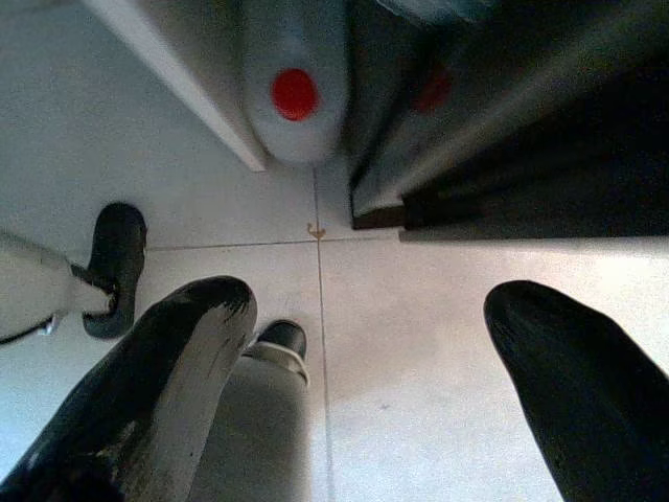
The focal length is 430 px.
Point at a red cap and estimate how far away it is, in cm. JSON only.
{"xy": [294, 94], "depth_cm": 40.1}
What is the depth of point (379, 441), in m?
0.612
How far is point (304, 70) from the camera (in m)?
0.398
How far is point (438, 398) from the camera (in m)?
0.612
